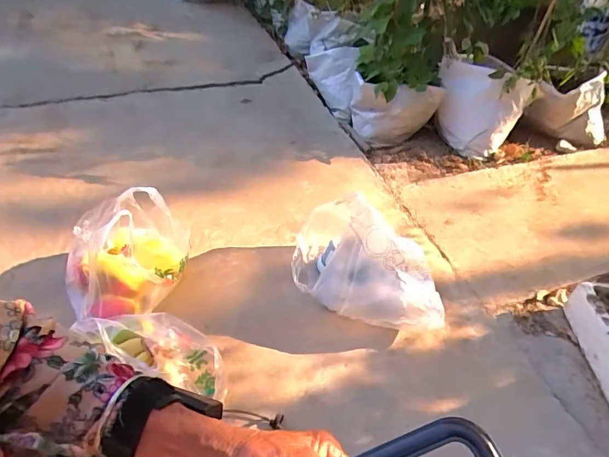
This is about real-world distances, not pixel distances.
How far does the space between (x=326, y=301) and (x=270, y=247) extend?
267 millimetres

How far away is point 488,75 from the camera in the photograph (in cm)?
155.2

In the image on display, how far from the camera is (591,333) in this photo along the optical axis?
3.465ft

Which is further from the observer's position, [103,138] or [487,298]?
[103,138]

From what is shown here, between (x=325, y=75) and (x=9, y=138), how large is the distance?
135.0 centimetres

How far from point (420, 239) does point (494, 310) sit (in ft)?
0.977

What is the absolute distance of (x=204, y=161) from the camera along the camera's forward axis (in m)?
1.706

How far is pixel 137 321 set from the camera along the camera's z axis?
858 millimetres

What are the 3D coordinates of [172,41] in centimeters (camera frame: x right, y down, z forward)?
(-75.8, -107.2, 244.1)

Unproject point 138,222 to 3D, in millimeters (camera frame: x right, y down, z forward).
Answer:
(-406, -15, 1044)

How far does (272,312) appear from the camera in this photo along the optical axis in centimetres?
106.7

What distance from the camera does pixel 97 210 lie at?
3.171ft

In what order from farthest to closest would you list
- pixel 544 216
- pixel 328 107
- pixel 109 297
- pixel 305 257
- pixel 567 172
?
pixel 328 107 → pixel 567 172 → pixel 544 216 → pixel 305 257 → pixel 109 297

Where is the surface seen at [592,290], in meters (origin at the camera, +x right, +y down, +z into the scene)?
(0.726, 0.157, 1.073)

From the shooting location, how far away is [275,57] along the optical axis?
268.7 cm

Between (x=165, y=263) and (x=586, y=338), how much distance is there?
1.064 metres

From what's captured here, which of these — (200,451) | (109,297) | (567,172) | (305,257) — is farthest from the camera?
(567,172)

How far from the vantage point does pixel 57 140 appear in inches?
61.55

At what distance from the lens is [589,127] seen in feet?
5.937

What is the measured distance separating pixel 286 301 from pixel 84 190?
30.27 inches

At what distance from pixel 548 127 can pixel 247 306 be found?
5.111ft

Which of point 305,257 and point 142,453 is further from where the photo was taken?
point 305,257

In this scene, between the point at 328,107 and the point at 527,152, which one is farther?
the point at 328,107
